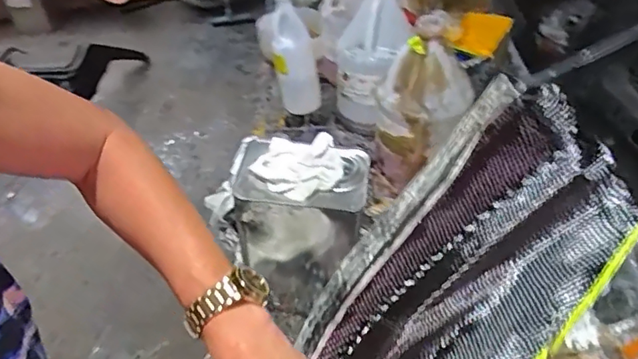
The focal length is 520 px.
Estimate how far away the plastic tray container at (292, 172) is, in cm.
62.5
